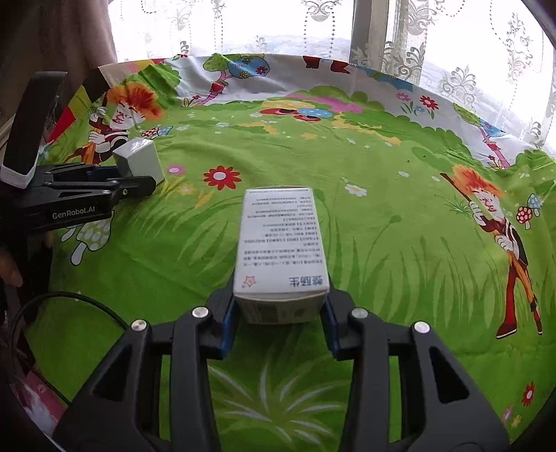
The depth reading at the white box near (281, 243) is 93mm.
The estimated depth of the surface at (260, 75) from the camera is 390mm.
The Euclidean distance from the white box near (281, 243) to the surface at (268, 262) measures 10mm.
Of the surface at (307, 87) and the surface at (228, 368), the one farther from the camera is the surface at (307, 87).
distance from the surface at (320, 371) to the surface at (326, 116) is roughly 320mm
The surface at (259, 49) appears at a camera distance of 391mm.
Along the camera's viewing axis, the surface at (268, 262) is 88mm out.
